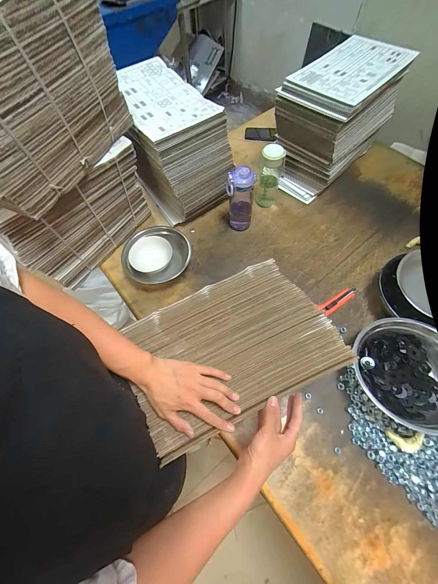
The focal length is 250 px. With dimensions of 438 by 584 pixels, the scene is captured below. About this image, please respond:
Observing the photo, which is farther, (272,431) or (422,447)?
(422,447)

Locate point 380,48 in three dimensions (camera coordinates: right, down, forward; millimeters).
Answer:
(529, -797, 816)

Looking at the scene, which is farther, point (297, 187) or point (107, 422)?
point (297, 187)

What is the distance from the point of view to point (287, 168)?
3.052ft

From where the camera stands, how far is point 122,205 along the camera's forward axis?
771 millimetres

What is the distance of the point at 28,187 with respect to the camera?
1.609 feet

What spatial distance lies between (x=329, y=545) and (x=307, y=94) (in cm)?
111.3

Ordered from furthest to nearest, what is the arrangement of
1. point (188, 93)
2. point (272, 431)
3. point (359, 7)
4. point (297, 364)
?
point (359, 7)
point (188, 93)
point (297, 364)
point (272, 431)

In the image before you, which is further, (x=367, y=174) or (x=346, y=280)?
(x=367, y=174)

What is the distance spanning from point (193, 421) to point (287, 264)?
568 millimetres

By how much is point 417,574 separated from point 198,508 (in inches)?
20.10

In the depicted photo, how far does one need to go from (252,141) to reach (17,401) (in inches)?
46.90

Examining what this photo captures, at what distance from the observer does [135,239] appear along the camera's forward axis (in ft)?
2.68

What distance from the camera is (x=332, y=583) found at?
47.8 centimetres

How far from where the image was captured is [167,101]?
2.378 feet

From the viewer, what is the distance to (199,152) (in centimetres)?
71.1

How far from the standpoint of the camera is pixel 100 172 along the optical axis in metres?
0.64

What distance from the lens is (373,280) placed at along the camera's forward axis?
0.77 m

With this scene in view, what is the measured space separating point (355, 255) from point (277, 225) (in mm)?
276

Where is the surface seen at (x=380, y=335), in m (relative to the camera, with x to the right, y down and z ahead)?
(0.417, 0.111, 0.641)

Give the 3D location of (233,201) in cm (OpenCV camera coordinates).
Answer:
(5.0, -31.0, 85.0)

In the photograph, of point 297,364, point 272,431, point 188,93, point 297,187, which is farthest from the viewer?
point 297,187

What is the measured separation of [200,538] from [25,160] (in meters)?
0.66
